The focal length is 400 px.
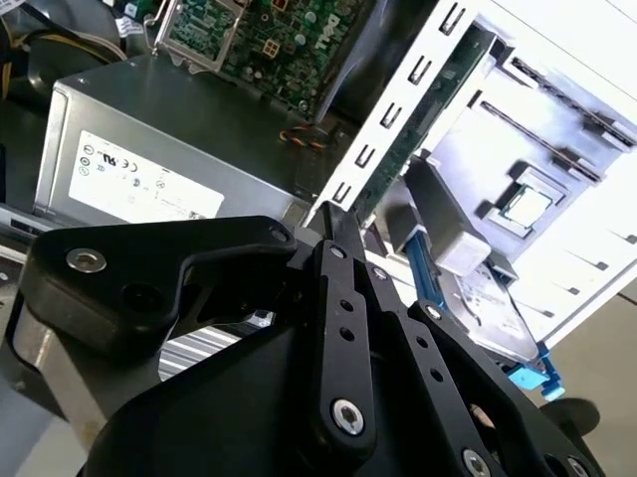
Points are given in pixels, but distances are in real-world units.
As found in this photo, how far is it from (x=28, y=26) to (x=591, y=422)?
2.43m

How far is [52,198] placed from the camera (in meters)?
0.22

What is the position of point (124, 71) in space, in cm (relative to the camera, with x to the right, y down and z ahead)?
(-11.7, -10.2, 23.8)

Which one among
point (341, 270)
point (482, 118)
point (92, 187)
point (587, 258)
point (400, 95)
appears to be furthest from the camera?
point (587, 258)

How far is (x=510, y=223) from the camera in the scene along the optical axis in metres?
0.38

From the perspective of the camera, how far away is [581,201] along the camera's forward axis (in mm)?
386

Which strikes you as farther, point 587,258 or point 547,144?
point 587,258

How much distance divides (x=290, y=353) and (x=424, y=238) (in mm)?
300

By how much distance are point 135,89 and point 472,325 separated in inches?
10.66

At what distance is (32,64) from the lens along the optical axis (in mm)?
321

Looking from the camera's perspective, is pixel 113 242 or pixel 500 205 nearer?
pixel 113 242

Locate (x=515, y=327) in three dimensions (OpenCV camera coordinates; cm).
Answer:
(16.1, 7.3, 31.9)

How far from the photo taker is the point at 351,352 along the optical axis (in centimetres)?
7.6

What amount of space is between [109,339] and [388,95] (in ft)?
0.49

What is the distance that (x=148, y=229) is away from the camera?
8.6 centimetres

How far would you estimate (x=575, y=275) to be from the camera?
0.44m

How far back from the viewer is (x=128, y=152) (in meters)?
0.21

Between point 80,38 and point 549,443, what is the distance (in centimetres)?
38.4

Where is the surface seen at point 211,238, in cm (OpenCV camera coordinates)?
(-2.5, 0.0, 9.4)

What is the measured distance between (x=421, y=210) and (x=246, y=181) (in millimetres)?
165

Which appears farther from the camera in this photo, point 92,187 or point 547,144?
point 547,144

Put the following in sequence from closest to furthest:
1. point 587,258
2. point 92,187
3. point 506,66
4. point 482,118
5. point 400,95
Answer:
point 400,95 → point 92,187 → point 506,66 → point 482,118 → point 587,258

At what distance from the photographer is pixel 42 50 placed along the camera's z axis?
1.033 ft
